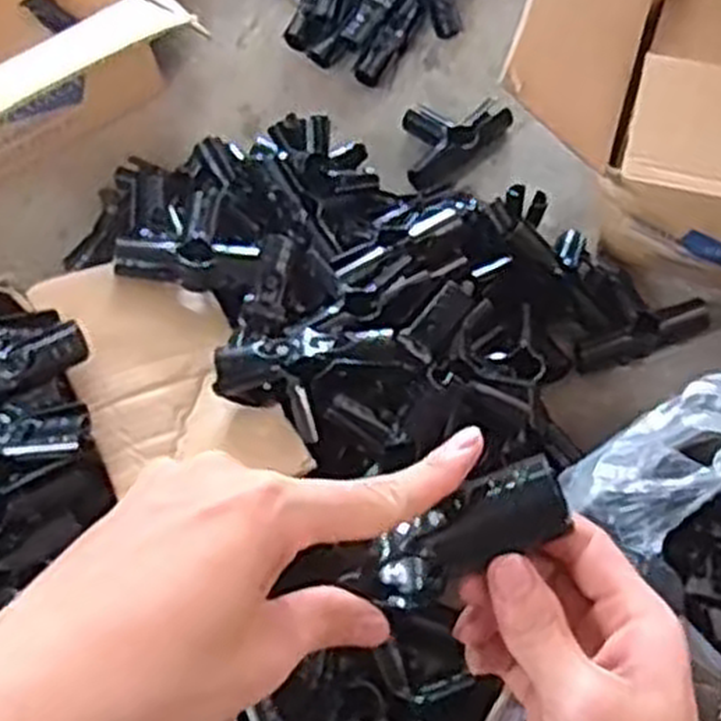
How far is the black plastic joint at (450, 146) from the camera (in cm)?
103.9
